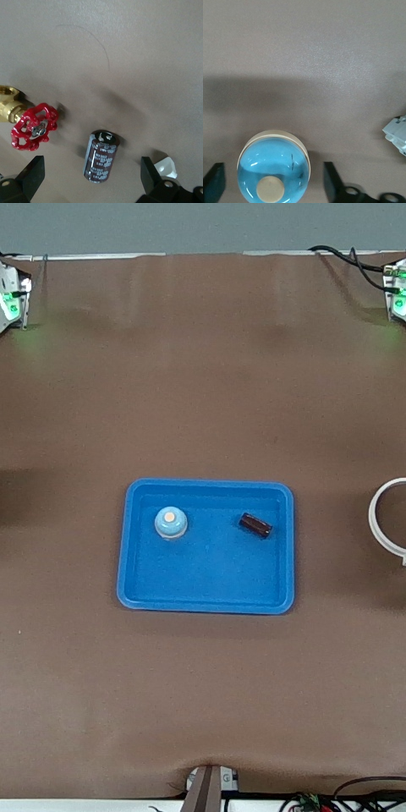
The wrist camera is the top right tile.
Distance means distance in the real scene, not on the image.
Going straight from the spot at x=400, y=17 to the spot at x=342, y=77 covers 6.9 cm.
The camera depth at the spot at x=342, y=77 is 16.7 cm.
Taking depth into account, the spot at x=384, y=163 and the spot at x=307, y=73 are 10.7 cm apart.
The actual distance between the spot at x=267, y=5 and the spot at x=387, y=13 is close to 10.1 cm.
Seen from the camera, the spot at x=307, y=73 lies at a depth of 16.5 cm.
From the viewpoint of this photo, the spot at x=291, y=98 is 16.6 cm away.
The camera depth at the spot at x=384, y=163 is 17.9 cm.
